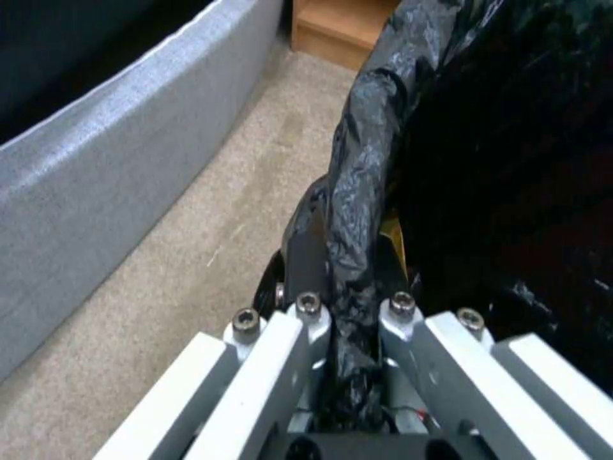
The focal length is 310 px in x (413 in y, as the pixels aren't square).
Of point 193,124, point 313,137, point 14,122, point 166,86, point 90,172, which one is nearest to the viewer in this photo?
point 14,122

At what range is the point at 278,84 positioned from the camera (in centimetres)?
72.2

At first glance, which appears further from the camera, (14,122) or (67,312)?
(67,312)

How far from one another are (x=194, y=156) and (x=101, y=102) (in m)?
0.172

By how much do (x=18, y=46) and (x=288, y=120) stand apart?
44.3 centimetres

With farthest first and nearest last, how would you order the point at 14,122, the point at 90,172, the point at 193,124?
the point at 193,124
the point at 90,172
the point at 14,122

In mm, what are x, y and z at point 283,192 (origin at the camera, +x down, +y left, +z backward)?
(-50, 42, -563)

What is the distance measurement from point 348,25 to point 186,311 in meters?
0.624

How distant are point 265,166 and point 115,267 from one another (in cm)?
27.7

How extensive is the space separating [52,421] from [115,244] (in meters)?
0.172

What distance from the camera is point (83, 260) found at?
1.298 feet

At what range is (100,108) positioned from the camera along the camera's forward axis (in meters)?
0.355

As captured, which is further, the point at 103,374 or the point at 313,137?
the point at 313,137

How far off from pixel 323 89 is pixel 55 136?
53.6cm

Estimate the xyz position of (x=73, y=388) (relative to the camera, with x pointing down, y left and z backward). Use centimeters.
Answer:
(14.5, 28.4, -37.7)

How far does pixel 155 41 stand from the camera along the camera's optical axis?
41.4cm

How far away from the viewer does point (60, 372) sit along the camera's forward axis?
15.11 inches

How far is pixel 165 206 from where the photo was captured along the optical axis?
502 millimetres

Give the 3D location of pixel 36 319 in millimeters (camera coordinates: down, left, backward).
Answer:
(81, 324, -370)

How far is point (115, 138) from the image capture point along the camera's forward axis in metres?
0.367

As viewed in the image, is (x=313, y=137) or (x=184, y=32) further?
(x=313, y=137)

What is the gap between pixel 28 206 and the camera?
0.311 m

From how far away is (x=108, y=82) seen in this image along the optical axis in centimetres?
37.0
